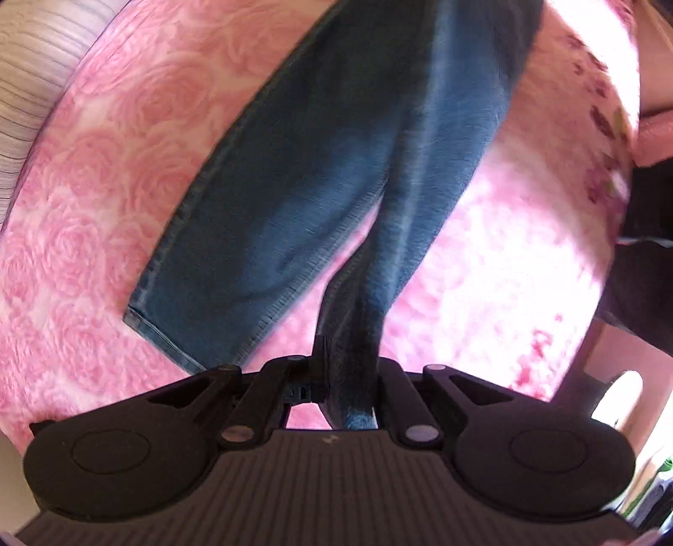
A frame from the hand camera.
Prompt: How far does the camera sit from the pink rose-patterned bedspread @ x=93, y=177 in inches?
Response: 11.0

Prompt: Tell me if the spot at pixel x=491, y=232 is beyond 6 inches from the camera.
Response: Yes

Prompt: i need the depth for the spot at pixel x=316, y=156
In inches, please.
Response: 11.3

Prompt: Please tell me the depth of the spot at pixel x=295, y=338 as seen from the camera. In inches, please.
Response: 11.9

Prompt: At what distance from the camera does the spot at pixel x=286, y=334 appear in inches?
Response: 11.8

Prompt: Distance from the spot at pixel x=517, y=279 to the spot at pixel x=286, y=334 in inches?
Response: 10.0

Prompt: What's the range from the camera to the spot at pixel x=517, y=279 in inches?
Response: 11.8

